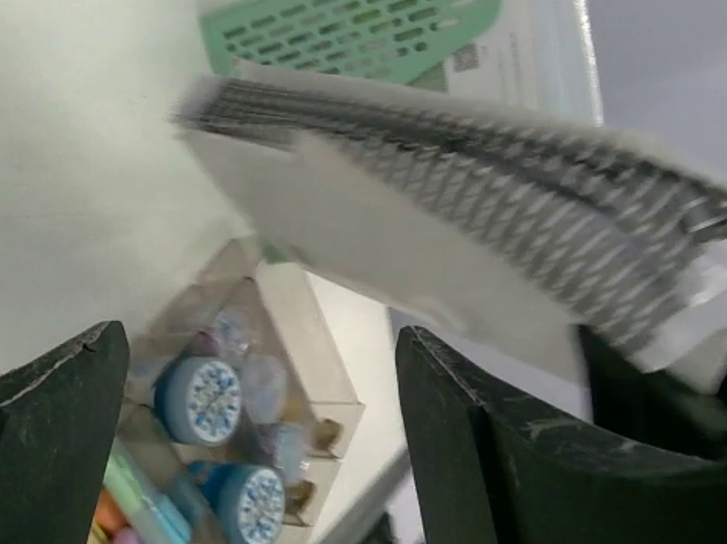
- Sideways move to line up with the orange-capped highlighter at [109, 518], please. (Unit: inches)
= left by 4.3
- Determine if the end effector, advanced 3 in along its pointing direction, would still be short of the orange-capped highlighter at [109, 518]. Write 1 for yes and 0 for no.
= 0
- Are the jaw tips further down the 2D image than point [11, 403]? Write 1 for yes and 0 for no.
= 0
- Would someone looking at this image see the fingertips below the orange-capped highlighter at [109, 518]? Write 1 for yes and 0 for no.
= 0
